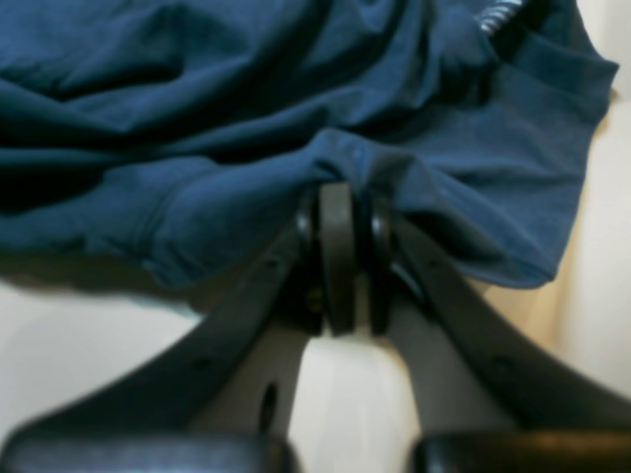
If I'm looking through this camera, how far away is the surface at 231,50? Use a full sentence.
In camera coordinates, the surface at 231,50 has a depth of 158 millimetres.
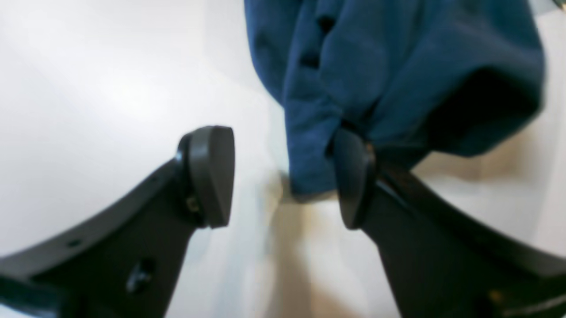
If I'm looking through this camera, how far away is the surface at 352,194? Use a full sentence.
In camera coordinates, the surface at 352,194 has a depth of 91 millimetres.
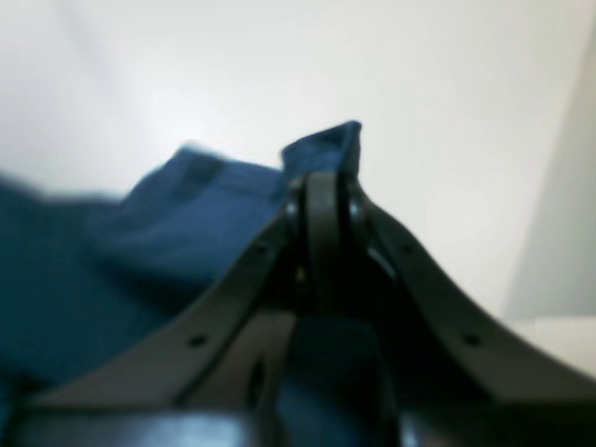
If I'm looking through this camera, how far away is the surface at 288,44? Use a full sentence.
In camera coordinates, the surface at 288,44 has a depth of 281 millimetres.
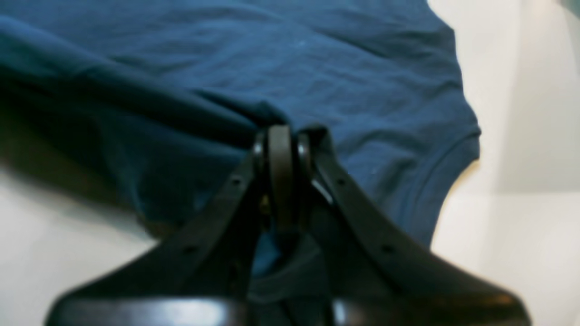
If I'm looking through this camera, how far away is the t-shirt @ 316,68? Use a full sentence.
In camera coordinates, the t-shirt @ 316,68 has a depth of 257 millimetres.
